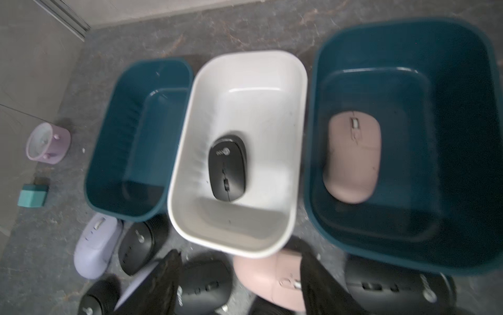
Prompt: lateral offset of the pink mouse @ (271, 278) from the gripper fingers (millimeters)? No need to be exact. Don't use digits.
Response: thirty-three millimetres right

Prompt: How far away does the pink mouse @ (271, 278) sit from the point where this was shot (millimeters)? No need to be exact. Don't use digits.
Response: two hundred four millimetres

